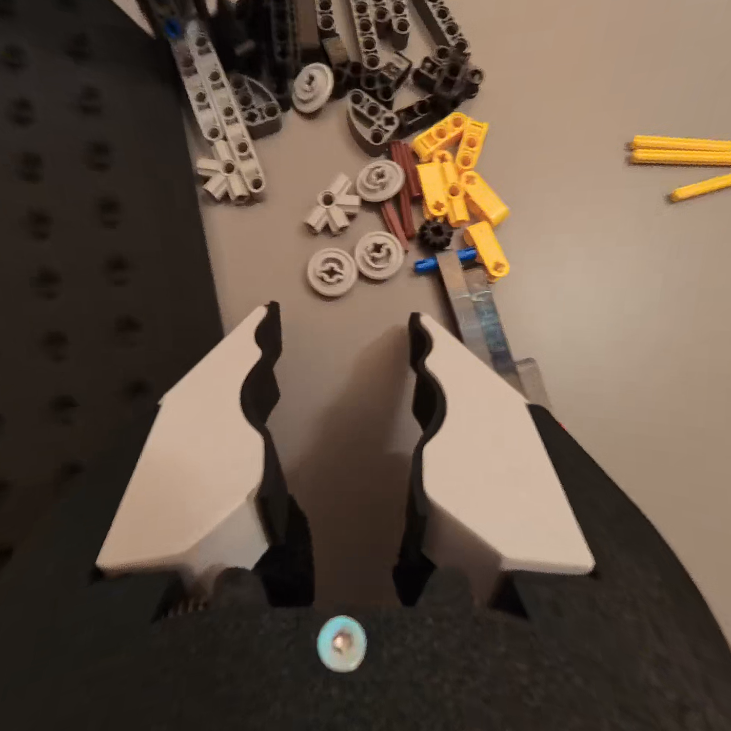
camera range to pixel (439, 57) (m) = 0.17
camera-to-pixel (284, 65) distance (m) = 0.15
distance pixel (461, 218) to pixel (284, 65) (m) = 0.09
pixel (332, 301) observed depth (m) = 0.16
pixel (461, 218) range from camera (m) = 0.16
